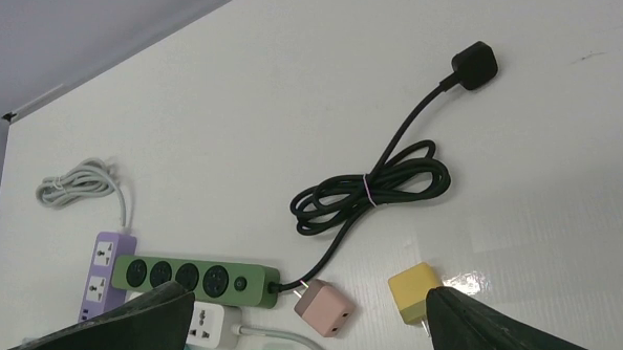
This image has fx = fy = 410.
Question: After giving the photo a quarter turn to the left, is the gripper above or below the green power strip? Answer in JSON.
Answer: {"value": "above"}

Question: To push the yellow plug off the farther of the photo's left and right edges, which side of it do I poke, right or left? Answer in JSON.
Answer: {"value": "right"}

Question: Suppose a calibration error shifted a marker from the yellow plug to the green power strip. In which direction is the shift, left or right? Answer in JSON.
Answer: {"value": "left"}

